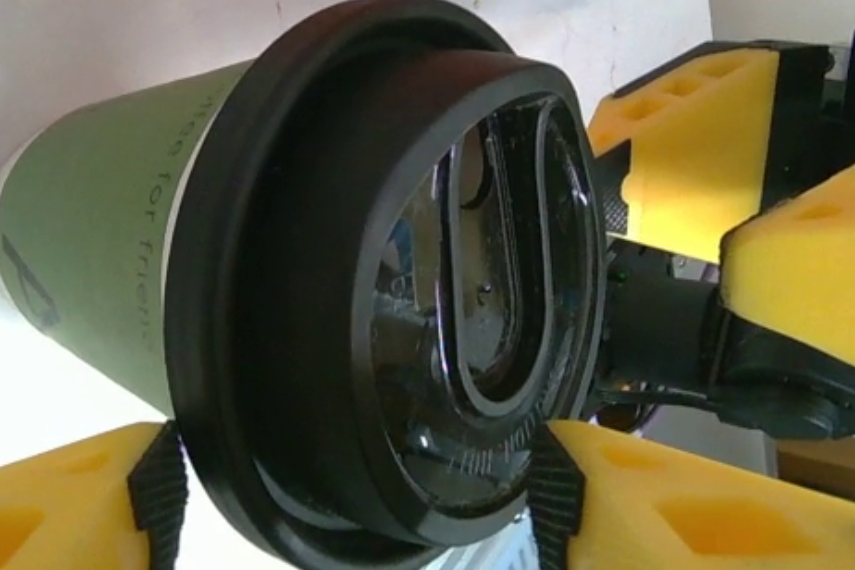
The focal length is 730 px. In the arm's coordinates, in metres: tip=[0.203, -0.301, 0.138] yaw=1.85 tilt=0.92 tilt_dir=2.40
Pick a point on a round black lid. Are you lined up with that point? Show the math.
Round black lid: at (380, 300)
Spot straight below the gripper: (355, 456)
Gap right in the picture ≈ 0.004 m
Gap up in the picture ≈ 0.020 m
Picture right, in the arm's axes = (cos(yaw), sin(yaw)) = (cos(1.85), sin(1.85)) = (-0.276, 0.961)
Picture up, in the arm's axes = (-sin(yaw), cos(yaw)) = (-0.961, -0.276)
Move = gap right × picture right + gap up × picture up = 0.004 × (-0.276, 0.961) + 0.020 × (-0.961, -0.276) = (-0.020, -0.002) m
Goal = tip + move = (0.203, -0.301) + (-0.020, -0.002) = (0.183, -0.303) m
Length of the move = √((-0.020)² + (-0.002)²) = 0.02010 m
Lined up (within 0.02 m)? 0.02010 ≥ 0.02, so no
